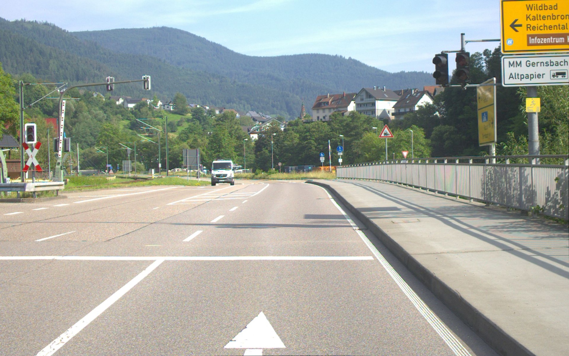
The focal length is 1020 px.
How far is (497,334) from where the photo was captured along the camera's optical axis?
27.0 feet

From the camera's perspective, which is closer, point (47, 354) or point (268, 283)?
point (47, 354)

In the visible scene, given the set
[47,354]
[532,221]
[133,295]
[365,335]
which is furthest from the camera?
[532,221]

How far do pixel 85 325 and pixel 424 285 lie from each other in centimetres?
453

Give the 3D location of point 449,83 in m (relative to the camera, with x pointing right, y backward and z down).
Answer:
(3.35, -20.44, -1.82)

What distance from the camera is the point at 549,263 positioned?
12.5 meters

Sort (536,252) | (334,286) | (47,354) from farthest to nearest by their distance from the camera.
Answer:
(536,252) → (334,286) → (47,354)

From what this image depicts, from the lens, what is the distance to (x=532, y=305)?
942 centimetres

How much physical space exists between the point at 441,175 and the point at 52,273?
74.1 feet

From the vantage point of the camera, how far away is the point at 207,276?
44.0 feet

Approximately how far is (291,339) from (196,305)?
7.32 feet

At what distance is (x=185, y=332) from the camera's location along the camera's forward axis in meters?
9.10

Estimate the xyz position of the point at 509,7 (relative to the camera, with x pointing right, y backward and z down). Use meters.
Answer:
(4.52, -20.27, -3.30)

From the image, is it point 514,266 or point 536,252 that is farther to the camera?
point 536,252

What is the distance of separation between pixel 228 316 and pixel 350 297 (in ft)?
6.24

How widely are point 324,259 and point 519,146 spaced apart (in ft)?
30.2

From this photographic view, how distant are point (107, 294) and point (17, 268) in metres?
3.18

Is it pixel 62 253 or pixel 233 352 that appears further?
pixel 62 253

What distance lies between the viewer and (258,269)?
14.2 m

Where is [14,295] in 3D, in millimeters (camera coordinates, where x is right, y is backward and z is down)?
(-3061, -11583, 1368)

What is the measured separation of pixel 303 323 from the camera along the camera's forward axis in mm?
9597

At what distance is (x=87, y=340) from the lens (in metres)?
8.70

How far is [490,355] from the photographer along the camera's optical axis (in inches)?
316
